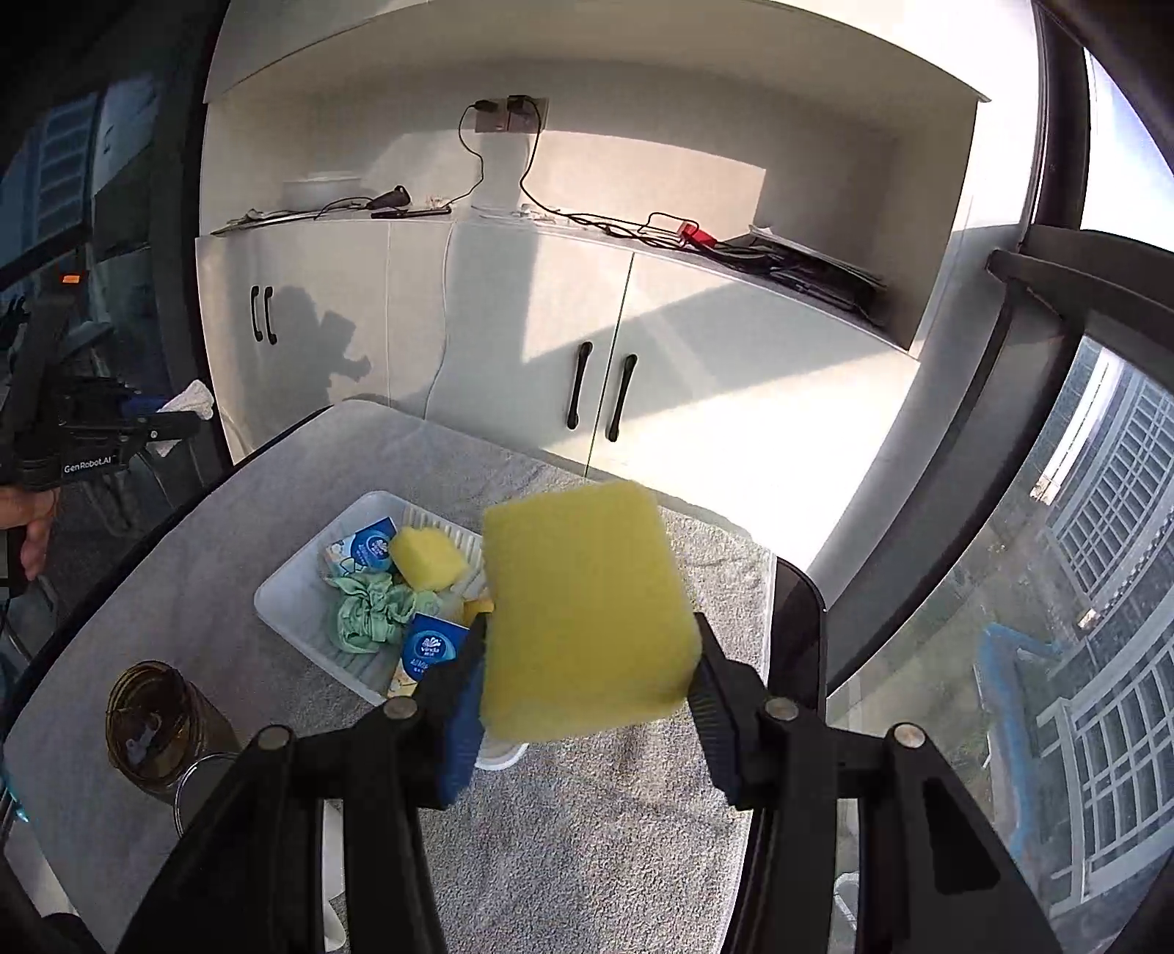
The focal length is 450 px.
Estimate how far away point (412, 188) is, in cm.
85.9
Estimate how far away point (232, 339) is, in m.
0.799
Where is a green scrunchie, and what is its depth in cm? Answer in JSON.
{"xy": [376, 607], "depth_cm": 34.3}
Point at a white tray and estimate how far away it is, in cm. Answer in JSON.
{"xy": [295, 604], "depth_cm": 35.8}
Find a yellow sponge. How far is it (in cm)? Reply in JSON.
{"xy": [593, 641], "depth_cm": 10.0}
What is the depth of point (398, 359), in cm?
68.2
